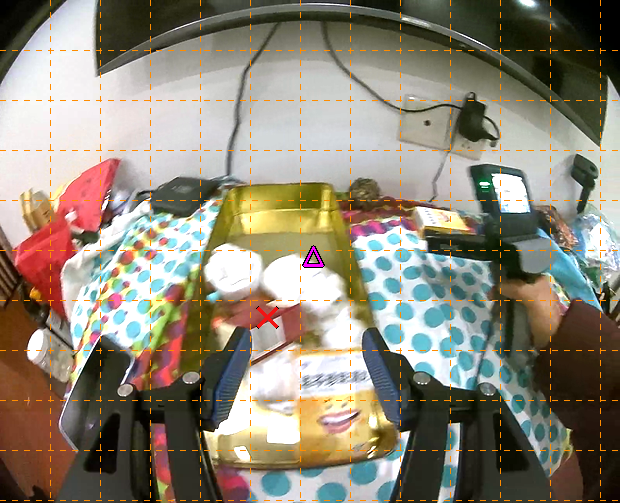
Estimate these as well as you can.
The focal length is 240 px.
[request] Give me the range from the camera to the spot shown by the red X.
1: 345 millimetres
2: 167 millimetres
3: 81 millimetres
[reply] 2
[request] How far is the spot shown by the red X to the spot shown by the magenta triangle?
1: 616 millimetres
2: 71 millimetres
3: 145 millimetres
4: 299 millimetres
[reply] 3
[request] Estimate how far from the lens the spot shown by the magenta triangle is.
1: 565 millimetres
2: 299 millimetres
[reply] 2
